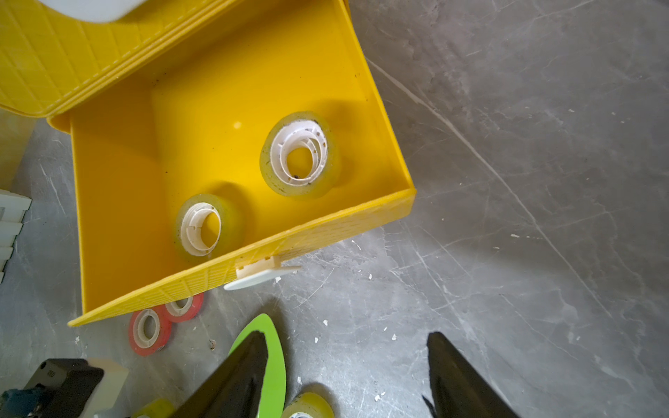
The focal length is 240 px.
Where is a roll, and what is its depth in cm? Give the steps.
Pixel: (303, 129)
Endpoints: (259, 166), (337, 147)
Apparent size = sqrt((337 - 259)^2 + (166 - 147)^2) = 80 px
Actual size ≈ 5.2 cm
Depth = focal length * actual size / apparent size = 240 * 5.2 / 80 = 15.6 cm
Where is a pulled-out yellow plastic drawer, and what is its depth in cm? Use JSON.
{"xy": [170, 132], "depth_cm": 20.1}
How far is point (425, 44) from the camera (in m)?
0.25
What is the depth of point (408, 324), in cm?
20.6
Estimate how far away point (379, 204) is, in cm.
8.9
